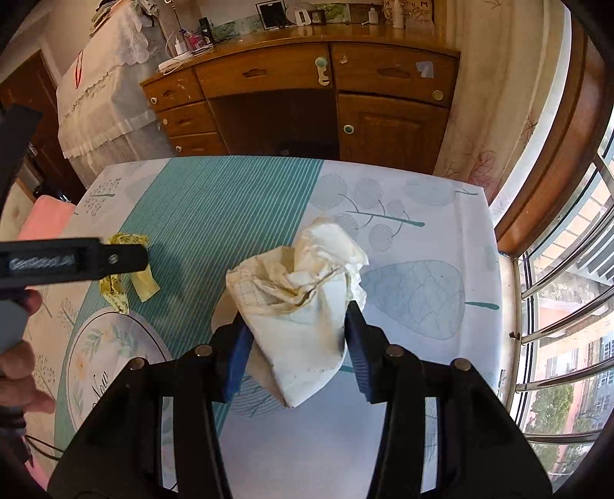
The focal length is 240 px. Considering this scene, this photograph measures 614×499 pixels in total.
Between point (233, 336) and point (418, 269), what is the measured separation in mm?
138

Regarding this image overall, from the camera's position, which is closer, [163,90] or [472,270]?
[472,270]

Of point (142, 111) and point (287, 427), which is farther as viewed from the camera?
point (142, 111)

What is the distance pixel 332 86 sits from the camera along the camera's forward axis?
583 mm

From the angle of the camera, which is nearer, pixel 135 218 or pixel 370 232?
pixel 370 232

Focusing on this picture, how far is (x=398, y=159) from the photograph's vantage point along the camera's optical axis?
2.362ft

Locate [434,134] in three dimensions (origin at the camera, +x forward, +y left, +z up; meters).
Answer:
(0.587, -0.410, 0.328)

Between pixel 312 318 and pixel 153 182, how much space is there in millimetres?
305

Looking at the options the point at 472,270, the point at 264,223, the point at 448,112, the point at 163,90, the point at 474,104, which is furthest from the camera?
the point at 163,90

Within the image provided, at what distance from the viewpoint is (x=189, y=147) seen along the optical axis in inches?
39.44

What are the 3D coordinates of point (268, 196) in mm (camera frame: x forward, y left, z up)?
(221, 30, 43)

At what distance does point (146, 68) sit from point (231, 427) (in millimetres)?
1368

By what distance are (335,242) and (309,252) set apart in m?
0.020

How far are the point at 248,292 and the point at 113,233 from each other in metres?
0.270

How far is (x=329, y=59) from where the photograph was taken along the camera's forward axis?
510mm

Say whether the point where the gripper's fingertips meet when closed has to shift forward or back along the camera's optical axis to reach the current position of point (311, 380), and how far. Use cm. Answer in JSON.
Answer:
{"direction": "back", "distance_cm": 3.4}

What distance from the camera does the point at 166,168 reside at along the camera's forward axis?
0.292 meters

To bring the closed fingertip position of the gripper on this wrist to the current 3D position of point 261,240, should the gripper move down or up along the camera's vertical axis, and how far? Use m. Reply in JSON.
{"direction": "up", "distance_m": 0.038}

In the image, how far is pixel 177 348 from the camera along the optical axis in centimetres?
15.4

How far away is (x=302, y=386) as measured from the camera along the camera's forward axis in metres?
0.095

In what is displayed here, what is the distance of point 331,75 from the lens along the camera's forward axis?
0.551m

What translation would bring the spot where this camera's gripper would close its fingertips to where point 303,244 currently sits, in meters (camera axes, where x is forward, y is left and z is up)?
(-0.017, -0.001, 0.035)

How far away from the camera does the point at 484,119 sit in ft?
0.953

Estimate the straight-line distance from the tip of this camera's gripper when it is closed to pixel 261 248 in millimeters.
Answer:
77

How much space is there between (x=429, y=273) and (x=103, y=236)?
0.382m

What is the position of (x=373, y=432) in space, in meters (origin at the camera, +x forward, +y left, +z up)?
(0.106, -0.046, -0.119)

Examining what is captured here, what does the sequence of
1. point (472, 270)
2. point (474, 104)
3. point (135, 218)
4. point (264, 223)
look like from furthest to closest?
point (474, 104) → point (135, 218) → point (264, 223) → point (472, 270)
